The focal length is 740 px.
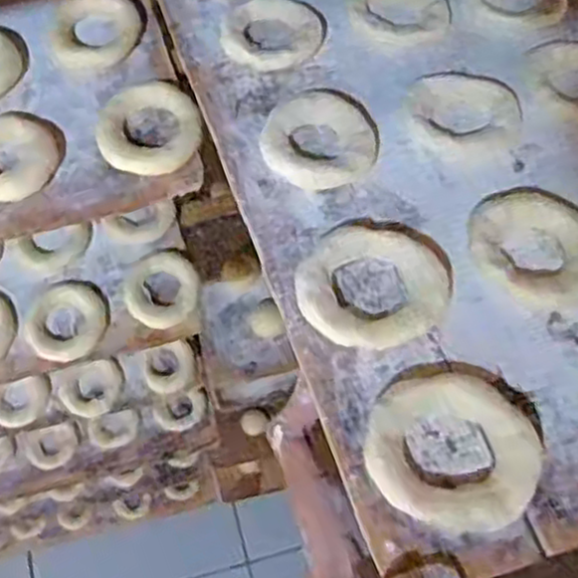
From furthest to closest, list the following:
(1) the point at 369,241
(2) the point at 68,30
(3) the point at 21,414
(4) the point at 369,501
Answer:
(3) the point at 21,414 > (2) the point at 68,30 > (1) the point at 369,241 > (4) the point at 369,501

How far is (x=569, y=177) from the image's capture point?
41.1 centimetres

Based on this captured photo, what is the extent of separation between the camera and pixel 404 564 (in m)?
0.312

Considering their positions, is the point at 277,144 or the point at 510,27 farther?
the point at 510,27

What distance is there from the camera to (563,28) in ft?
1.556

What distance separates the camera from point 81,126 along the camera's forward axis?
0.430 m

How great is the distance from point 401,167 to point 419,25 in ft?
0.381

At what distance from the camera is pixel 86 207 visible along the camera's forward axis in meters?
0.411

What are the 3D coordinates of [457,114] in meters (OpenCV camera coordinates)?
(0.095, -0.099, 0.423)

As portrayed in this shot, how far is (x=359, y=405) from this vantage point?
1.110ft

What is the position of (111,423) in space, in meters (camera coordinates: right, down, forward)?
(-0.214, 0.160, 0.900)

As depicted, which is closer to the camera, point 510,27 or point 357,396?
point 357,396

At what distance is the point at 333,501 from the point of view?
335 millimetres

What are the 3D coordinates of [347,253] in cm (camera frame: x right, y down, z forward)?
(2.8, -1.8, 36.6)

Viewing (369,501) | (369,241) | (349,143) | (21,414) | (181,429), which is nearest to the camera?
(369,501)

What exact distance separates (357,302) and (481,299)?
5.9 cm

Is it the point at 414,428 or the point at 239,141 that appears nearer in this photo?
the point at 414,428

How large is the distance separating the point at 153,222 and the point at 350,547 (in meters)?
0.365

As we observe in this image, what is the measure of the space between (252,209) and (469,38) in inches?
7.48

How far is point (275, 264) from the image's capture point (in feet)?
1.197

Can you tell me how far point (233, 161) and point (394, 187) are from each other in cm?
8.7

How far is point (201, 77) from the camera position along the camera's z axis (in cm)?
42.7

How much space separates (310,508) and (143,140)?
22.3 cm
